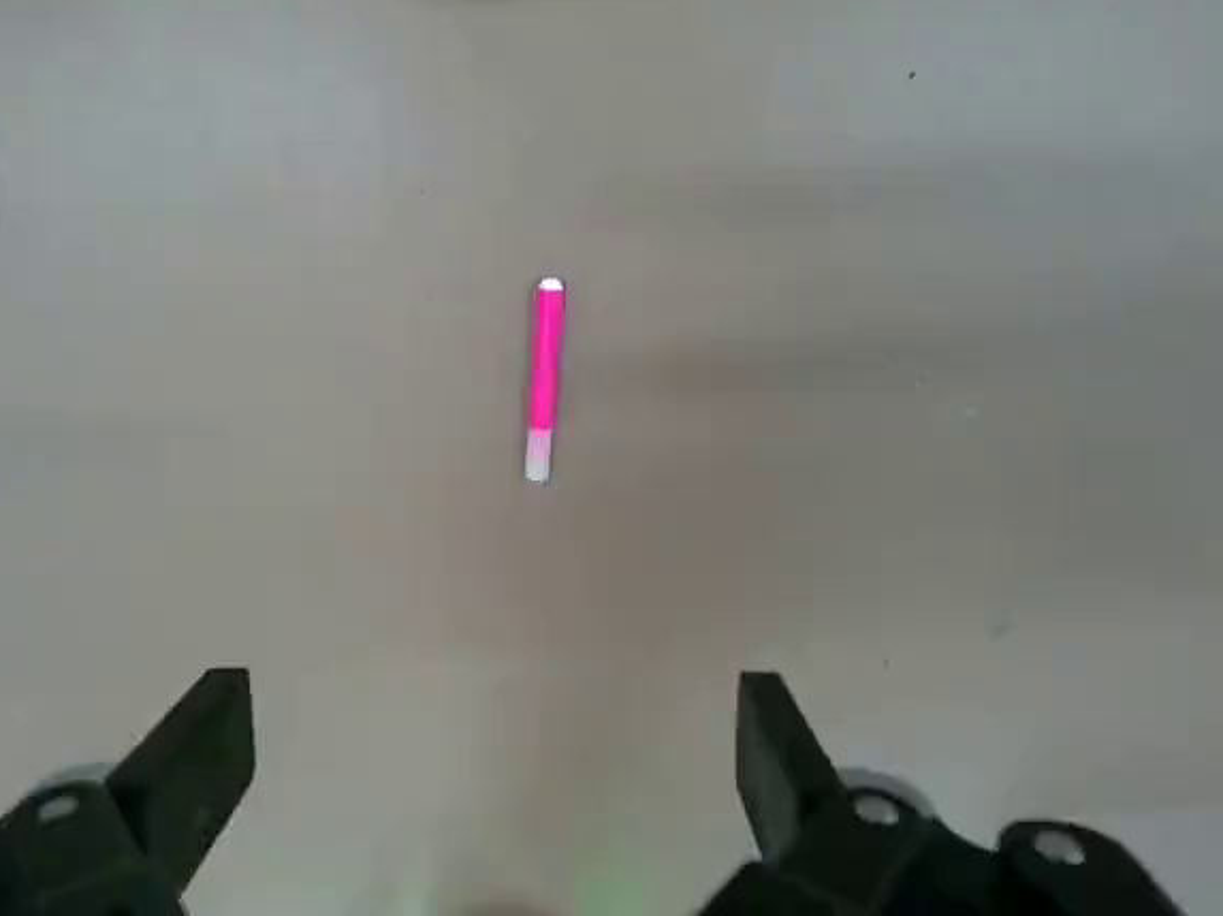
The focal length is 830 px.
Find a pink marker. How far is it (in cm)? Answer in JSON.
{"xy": [547, 338], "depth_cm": 52.4}
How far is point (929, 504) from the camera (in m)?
0.577
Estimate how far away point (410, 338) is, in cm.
53.1
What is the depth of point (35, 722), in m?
0.612
